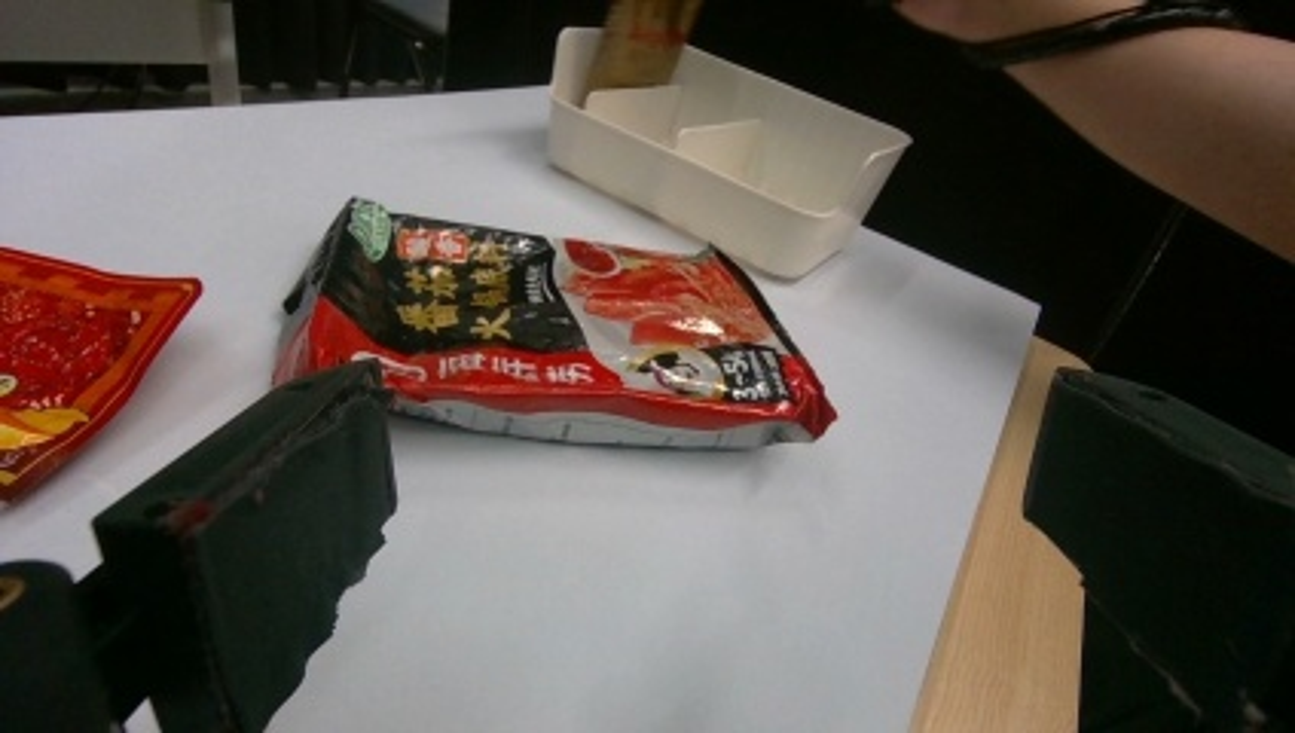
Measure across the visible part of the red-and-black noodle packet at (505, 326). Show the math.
Physical size ≈ 21.3 cm
Edges: (291, 295), (813, 373)
Apparent size = sqrt((813 - 291)^2 + (373 - 295)^2) = 528 px
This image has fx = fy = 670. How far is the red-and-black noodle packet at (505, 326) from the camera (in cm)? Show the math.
Distance from the camera = focal length * physical size / apparent size = 670 * 21.3 / 528 = 27.0 cm
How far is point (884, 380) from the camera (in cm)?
36.4
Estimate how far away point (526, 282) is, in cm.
30.3
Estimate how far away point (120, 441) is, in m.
0.203
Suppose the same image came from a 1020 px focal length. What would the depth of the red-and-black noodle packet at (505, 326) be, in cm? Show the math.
Distance from the camera = focal length * physical size / apparent size = 1020 * 21.3 / 528 = 41.1 cm
